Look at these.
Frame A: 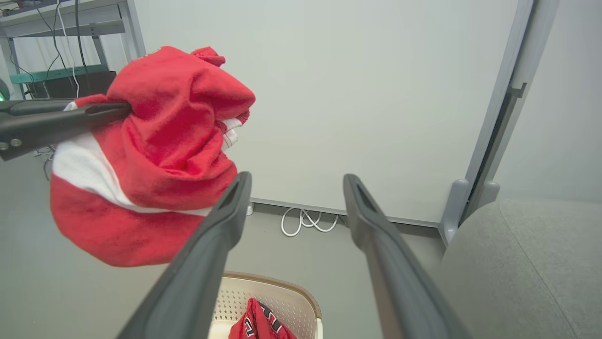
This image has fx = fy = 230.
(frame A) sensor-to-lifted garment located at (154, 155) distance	13.8 centimetres
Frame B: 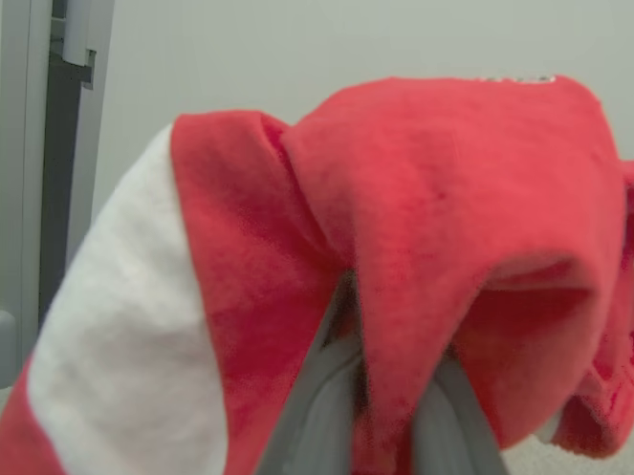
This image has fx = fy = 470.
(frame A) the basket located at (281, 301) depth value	46.0 centimetres
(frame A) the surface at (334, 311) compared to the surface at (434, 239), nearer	the surface at (334, 311)
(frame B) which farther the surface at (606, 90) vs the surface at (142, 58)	the surface at (606, 90)
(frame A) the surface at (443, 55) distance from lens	51.2 centimetres
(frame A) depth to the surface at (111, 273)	65.4 centimetres
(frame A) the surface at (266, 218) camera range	86.9 centimetres
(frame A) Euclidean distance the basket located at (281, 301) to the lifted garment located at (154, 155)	42.8 centimetres
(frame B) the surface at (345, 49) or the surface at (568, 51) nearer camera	the surface at (345, 49)
